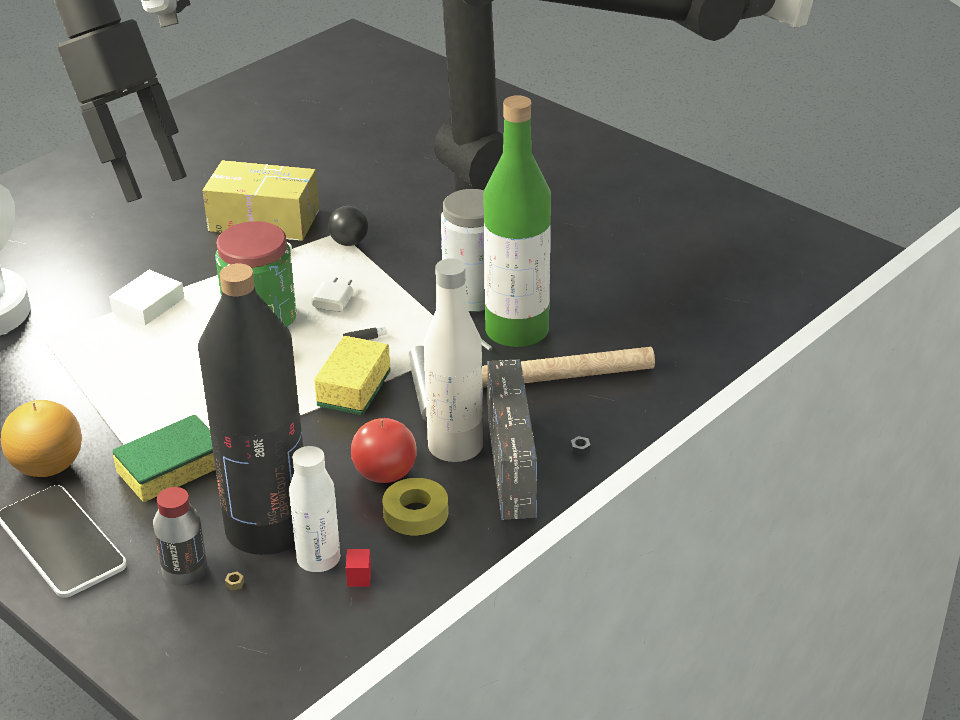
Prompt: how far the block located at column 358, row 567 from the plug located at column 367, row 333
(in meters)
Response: 0.40 meters

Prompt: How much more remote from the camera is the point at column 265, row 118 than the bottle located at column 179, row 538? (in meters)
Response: 0.80 meters

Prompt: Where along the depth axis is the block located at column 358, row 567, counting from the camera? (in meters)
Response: 1.56 meters

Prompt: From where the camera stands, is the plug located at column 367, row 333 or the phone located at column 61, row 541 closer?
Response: the phone

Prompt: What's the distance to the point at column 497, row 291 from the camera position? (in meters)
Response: 1.85 meters

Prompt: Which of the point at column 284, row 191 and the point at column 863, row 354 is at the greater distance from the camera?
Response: the point at column 284, row 191

